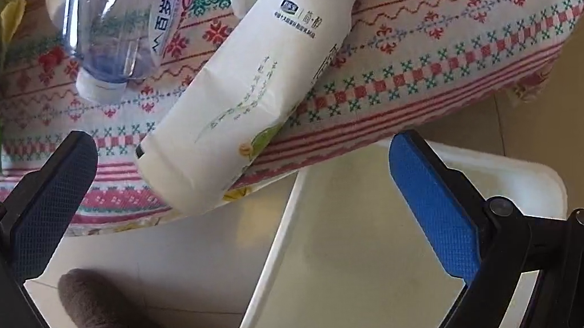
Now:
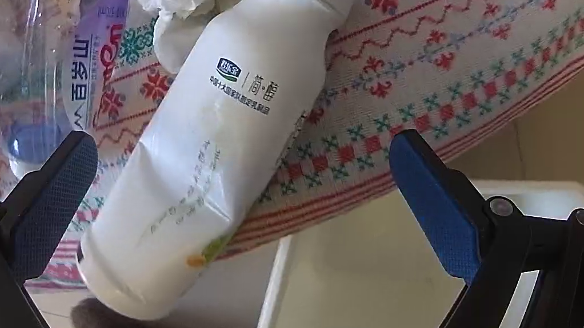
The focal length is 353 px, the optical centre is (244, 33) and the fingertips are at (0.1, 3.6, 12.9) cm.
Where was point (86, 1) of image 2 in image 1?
out of view
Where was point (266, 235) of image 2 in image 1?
[291, 157]
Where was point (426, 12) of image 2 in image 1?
out of view
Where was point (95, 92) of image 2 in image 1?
[172, 27]
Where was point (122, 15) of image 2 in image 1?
out of view
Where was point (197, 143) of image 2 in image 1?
[258, 59]
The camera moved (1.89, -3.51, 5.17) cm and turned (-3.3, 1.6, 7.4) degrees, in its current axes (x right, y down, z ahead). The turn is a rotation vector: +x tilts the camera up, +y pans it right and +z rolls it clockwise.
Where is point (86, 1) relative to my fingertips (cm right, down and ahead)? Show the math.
In image 1: out of view, so can't triangulate
Estimated depth ≈ 13.9 cm
Right of the camera ≈ -6.8 cm
Down from the camera ≈ -1.3 cm
From the fingertips = (right, down, depth) - fingertips = (-6.8, -1.3, 13.9) - (0.1, 3.6, 12.9) = (-6.9, -4.9, 1.0) cm
Between the fingers? no
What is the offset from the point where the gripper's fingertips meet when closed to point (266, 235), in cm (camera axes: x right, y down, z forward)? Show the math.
In image 1: (291, 157)
Lens distortion: too large to triangulate
Estimated depth ≈ 13.7 cm
Right of the camera ≈ 0.9 cm
Down from the camera ≈ 9.0 cm
From the fingertips = (right, down, depth) - fingertips = (0.9, 9.0, 13.7) - (0.1, 3.6, 12.9) = (0.8, 5.4, 0.8) cm
Between the fingers? no
